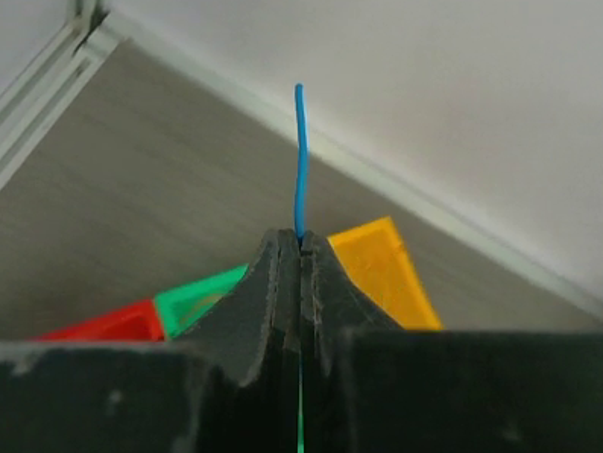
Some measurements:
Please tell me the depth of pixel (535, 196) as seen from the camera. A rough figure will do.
Close to 65 cm.
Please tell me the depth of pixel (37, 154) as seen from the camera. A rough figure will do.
Close to 57 cm.
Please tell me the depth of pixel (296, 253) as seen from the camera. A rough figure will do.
Close to 13 cm.
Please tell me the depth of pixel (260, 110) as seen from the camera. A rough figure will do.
Close to 68 cm.
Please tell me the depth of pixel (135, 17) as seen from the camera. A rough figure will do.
Close to 65 cm.
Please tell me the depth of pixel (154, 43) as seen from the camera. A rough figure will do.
Close to 66 cm.
